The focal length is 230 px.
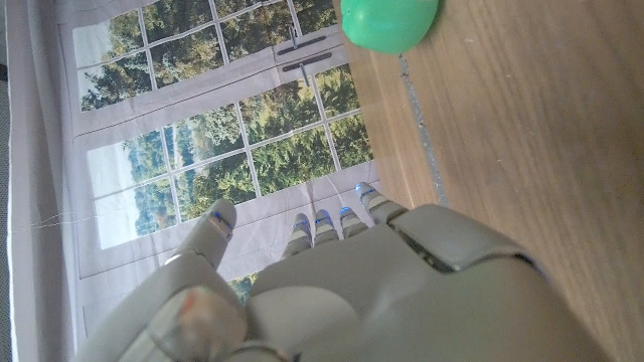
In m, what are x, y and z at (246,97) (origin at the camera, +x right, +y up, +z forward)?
(-0.176, 0.204, 0.559)

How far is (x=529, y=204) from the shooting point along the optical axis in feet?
0.479

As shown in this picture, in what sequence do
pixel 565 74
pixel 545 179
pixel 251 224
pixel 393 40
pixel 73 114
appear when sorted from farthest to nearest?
pixel 73 114
pixel 251 224
pixel 393 40
pixel 545 179
pixel 565 74

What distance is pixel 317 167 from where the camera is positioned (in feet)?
1.739

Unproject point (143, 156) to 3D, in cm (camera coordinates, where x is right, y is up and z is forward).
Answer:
(-42.9, 6.8, 55.6)

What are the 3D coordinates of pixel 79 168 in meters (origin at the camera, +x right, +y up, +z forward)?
(-0.589, 0.041, 0.560)

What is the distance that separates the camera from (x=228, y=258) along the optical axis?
1.682 ft

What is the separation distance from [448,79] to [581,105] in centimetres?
10.3

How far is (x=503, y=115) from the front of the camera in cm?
15.0

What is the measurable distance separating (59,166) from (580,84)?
0.890 m

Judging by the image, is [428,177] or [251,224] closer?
[428,177]

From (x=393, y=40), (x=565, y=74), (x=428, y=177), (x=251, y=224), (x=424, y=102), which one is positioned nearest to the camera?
(x=565, y=74)

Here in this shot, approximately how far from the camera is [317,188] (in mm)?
524

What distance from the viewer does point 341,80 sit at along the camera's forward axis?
54.8 cm

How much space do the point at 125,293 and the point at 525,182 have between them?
71.8cm

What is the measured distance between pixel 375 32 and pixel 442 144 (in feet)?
0.390

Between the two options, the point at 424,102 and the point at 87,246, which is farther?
the point at 87,246

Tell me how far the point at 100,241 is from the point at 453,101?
740mm

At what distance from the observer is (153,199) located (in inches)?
21.28

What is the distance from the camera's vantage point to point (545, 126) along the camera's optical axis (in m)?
0.125

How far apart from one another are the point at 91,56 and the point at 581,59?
92.0cm

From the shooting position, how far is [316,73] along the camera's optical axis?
55.2cm

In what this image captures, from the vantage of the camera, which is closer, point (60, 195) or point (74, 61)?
point (60, 195)
